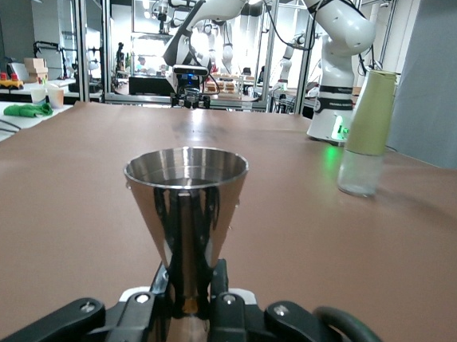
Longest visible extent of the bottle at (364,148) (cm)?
Roughly 23.4 centimetres.

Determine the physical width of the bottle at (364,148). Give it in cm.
It's about 6.5 centimetres across.

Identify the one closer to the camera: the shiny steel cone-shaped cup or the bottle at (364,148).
The shiny steel cone-shaped cup, by the look of it.

